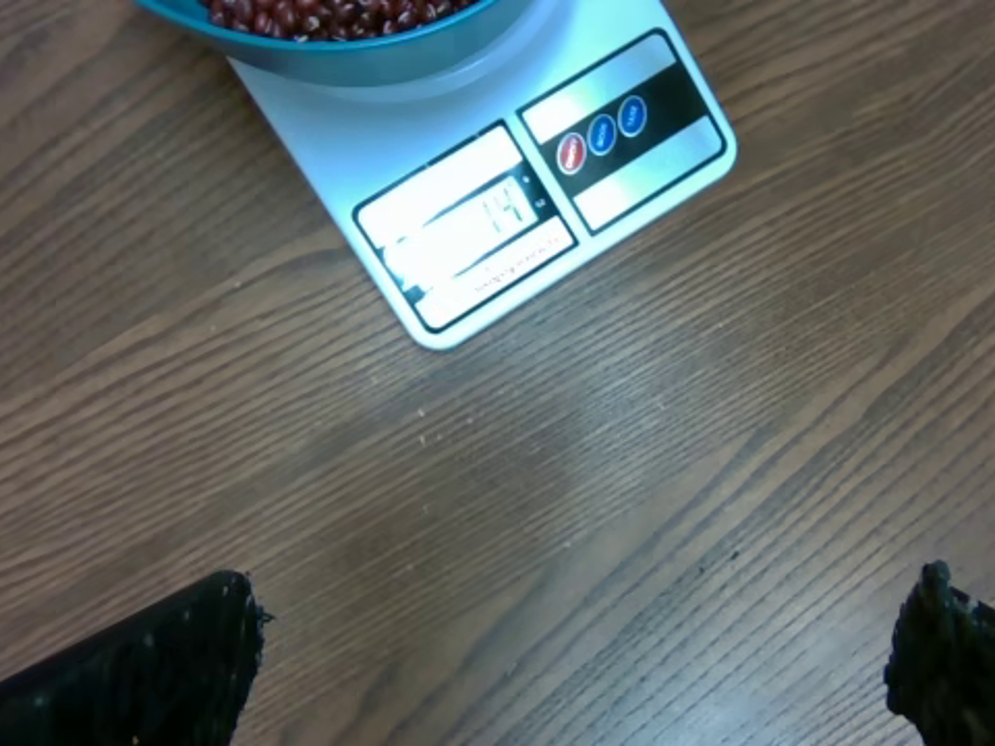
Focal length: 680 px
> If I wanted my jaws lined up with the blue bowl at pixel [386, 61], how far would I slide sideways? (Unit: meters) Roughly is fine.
Best guess: 0.06 meters left.
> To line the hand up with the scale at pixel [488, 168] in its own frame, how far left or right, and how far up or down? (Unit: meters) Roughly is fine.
Go 0.04 meters left and 0.03 meters up.
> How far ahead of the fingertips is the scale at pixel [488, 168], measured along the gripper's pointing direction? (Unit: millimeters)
Estimated 195 millimeters.
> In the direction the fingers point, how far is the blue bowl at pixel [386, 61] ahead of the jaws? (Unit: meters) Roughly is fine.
0.15 meters.
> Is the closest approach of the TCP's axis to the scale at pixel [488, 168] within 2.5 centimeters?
no
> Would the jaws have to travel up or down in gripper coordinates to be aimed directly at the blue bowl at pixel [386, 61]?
Move up.
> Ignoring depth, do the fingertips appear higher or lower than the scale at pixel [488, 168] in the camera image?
The fingertips are lower in the camera image.
